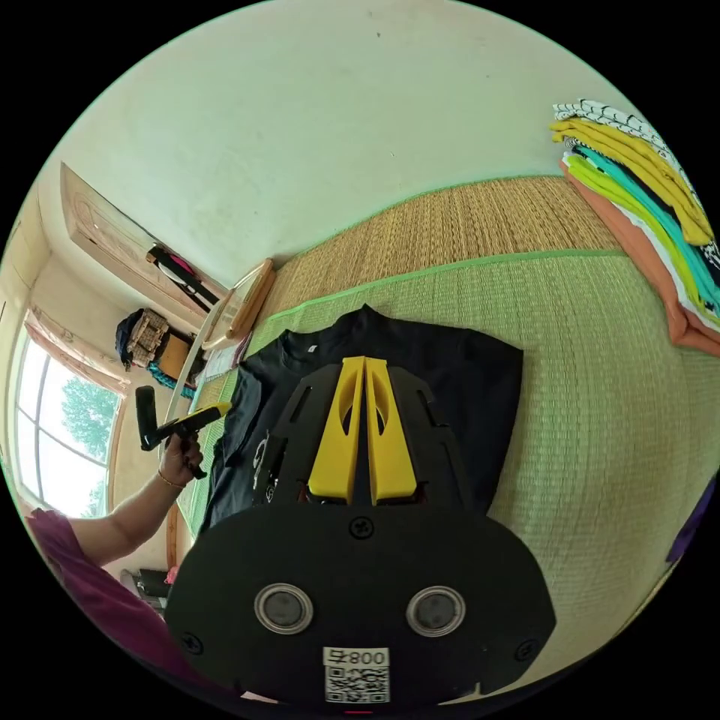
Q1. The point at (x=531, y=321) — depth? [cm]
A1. 21.9

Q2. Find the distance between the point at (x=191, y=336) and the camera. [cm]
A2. 208.2

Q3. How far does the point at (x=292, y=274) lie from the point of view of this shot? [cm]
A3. 70.1

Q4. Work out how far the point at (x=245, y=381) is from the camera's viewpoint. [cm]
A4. 55.7

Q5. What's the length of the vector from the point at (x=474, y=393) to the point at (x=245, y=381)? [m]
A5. 0.581

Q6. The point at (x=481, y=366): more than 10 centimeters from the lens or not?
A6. Yes.

